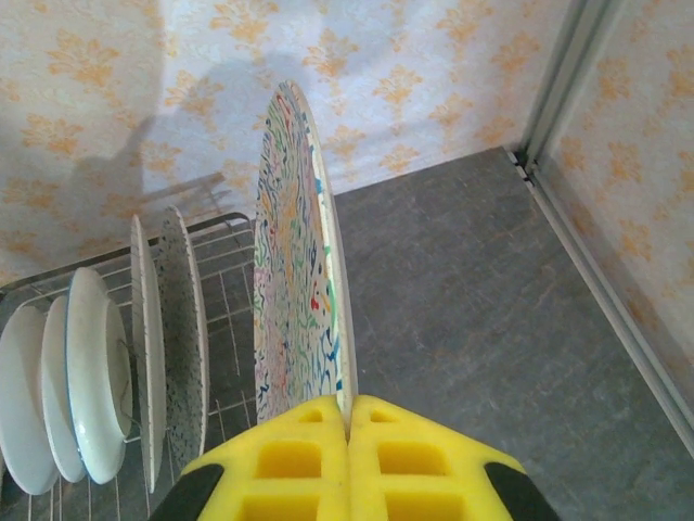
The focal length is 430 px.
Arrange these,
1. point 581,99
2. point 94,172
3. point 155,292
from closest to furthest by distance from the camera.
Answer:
point 155,292, point 94,172, point 581,99

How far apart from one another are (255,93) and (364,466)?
0.437 m

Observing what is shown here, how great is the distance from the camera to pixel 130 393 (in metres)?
0.458

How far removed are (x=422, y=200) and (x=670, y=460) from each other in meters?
0.403

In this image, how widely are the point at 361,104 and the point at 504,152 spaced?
252 millimetres

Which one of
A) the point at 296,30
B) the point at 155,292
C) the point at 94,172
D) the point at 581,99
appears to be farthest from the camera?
the point at 581,99

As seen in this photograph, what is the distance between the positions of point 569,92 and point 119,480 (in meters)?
0.700

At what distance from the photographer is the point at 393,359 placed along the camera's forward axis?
50.1 centimetres

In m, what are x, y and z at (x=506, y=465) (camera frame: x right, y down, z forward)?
(0.023, 0.031, 0.063)

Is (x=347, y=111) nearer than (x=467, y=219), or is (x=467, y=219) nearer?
(x=347, y=111)

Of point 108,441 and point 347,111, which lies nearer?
point 108,441

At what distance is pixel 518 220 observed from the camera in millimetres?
569

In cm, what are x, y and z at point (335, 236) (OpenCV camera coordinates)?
(-0.4, -0.5, 9.7)

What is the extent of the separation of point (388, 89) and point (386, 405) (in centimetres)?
45.7

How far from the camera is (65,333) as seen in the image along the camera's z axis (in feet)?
1.079

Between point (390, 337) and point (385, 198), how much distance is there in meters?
0.203

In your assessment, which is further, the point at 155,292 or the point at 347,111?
the point at 347,111

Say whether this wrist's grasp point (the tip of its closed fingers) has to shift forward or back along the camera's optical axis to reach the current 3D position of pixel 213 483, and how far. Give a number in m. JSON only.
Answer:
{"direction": "back", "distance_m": 0.035}

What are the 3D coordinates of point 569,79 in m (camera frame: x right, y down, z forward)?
(0.261, -0.211, 0.502)

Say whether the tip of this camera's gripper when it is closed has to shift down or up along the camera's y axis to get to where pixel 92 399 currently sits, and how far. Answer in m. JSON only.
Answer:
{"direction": "down", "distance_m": 0.078}

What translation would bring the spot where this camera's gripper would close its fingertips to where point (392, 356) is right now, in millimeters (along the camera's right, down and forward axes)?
(48, 83, 410)

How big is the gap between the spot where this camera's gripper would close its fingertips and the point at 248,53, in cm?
39.3

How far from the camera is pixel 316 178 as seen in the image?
10.3cm

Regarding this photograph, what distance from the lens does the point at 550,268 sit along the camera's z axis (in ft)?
1.752

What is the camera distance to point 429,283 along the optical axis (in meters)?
0.540

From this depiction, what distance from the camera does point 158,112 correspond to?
42.5 centimetres

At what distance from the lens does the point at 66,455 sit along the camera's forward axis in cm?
35.5
